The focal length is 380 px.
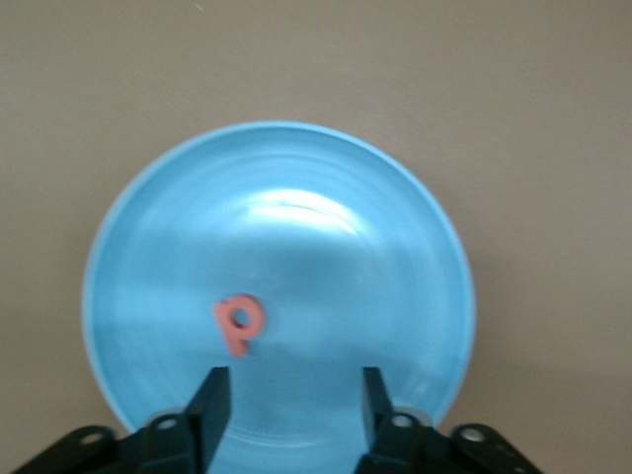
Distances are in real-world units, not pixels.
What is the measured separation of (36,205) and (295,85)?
0.524 ft

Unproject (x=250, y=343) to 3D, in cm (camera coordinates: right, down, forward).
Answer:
(-3.8, 5.7, 21.3)

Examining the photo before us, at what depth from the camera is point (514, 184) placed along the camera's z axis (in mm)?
214

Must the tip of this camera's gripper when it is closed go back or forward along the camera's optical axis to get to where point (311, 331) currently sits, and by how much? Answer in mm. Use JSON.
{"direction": "forward", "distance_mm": 49}

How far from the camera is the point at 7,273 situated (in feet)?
0.707

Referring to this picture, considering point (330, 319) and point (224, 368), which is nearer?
point (224, 368)

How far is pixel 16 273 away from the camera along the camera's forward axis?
216 mm

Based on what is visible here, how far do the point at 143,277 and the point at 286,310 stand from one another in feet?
0.258

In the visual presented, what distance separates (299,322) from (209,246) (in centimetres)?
6.5

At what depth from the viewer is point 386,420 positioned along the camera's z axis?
0.115 metres

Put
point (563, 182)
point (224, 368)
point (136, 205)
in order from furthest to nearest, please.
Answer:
point (563, 182) > point (136, 205) > point (224, 368)

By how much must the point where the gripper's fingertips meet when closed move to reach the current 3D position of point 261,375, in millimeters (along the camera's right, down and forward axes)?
(-22, 13, 50)

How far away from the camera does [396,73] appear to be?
0.681 ft

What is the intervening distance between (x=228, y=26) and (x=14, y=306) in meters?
0.199

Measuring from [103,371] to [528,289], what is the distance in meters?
0.237

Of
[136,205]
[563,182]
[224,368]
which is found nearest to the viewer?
[224,368]

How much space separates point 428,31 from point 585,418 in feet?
0.796

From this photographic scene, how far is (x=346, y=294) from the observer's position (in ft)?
0.693

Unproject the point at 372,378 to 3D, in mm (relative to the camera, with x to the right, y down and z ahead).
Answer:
(20, 52, 144)

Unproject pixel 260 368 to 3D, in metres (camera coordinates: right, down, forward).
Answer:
(-0.033, 0.071, 0.214)

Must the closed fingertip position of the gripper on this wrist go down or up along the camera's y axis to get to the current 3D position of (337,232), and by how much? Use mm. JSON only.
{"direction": "up", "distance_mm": 67}

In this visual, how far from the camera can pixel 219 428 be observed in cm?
14.5

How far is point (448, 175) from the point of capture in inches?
8.38

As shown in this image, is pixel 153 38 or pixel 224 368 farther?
pixel 153 38

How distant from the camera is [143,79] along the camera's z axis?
0.206 meters

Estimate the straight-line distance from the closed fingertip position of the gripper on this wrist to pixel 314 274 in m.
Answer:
0.065
